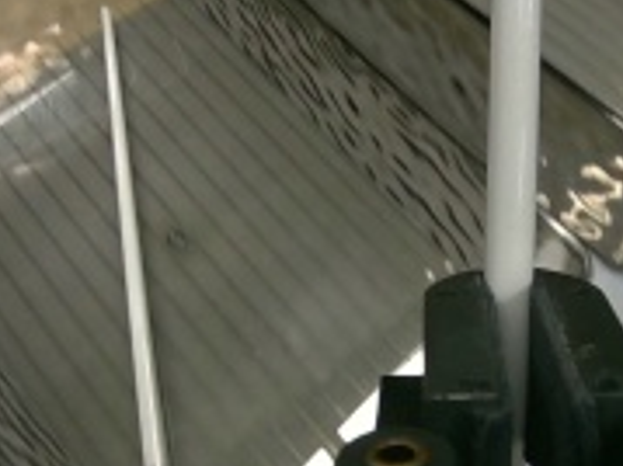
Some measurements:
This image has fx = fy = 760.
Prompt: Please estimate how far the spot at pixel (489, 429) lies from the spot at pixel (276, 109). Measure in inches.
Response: Roughly 10.7 in.

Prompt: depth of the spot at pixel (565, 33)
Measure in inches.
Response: The depth is 13.1 in.

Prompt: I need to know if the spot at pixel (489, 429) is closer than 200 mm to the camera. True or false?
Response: true

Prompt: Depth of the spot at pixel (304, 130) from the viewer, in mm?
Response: Close to 322 mm.

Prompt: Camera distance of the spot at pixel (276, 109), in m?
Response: The camera is 0.329 m from the spot at pixel (276, 109).

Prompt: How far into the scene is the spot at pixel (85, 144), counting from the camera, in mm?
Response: 332 mm or so.

